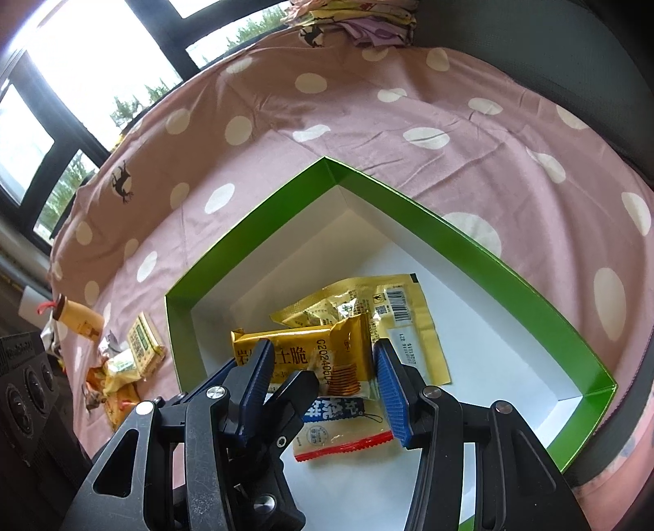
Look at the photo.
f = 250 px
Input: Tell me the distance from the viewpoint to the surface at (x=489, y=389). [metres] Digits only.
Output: 0.131
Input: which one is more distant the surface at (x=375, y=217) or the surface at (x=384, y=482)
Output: surface at (x=375, y=217)
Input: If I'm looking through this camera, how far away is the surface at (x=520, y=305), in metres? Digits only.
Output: 0.103
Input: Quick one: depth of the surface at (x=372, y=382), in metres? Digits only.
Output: 0.109
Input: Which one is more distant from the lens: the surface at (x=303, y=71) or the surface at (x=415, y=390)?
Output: surface at (x=303, y=71)
